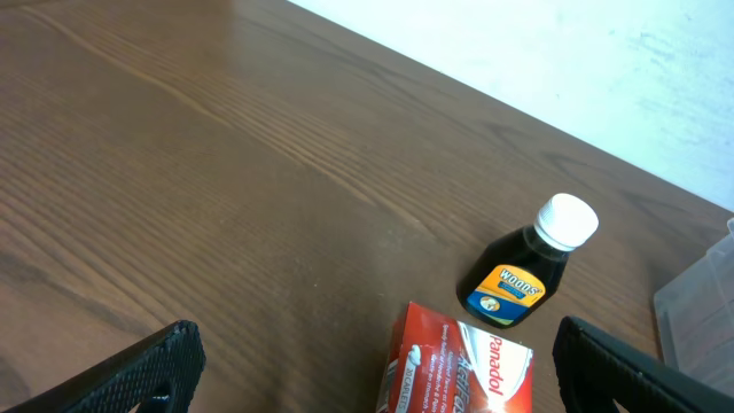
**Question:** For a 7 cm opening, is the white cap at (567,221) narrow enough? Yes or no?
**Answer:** yes

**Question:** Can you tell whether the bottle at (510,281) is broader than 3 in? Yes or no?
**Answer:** no

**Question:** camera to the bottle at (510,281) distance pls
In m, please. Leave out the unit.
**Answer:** 0.247

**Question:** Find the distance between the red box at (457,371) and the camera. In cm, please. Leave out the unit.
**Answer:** 21.3

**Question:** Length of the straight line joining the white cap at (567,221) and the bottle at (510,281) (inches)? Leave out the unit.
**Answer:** 2.2

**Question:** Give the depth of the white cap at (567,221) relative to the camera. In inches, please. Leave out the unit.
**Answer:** 8.4

